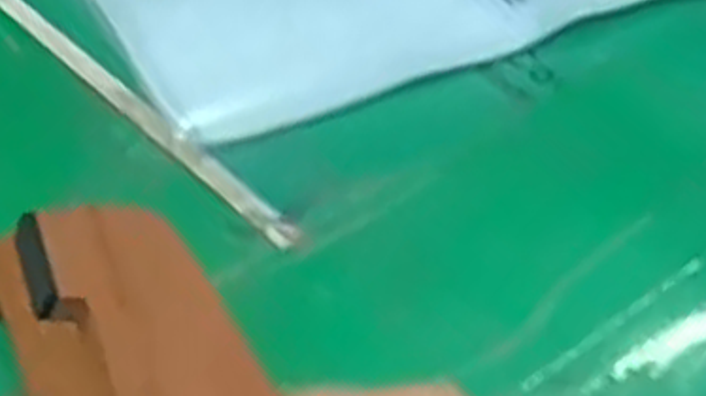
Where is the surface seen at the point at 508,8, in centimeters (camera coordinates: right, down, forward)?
(9.3, -11.3, 76.6)

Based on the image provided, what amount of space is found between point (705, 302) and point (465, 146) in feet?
0.51

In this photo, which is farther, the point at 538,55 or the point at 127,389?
the point at 538,55

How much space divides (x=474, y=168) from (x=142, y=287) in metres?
0.26

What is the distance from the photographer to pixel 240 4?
31.80 inches

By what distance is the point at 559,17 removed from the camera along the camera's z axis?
750 millimetres

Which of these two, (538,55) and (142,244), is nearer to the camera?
(142,244)

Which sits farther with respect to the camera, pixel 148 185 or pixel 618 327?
pixel 148 185

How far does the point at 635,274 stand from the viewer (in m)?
0.60

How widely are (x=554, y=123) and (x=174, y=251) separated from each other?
28.8 centimetres

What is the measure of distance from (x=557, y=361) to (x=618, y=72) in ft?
0.68

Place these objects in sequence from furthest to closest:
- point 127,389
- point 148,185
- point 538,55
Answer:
point 538,55 > point 148,185 > point 127,389

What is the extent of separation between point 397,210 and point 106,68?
211mm

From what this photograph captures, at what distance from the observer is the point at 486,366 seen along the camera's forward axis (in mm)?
565

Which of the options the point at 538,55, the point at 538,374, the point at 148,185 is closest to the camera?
the point at 538,374

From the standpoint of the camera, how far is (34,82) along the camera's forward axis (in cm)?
73.6

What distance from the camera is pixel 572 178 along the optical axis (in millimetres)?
657

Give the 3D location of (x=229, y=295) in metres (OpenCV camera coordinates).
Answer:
(-0.057, 0.044, 0.599)

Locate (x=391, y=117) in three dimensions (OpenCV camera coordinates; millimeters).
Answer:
(21, -43, 699)

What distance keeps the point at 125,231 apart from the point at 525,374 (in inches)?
7.68

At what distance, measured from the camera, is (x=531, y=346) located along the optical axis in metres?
0.57

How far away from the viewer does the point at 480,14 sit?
2.534 ft

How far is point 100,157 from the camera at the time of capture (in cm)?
67.9
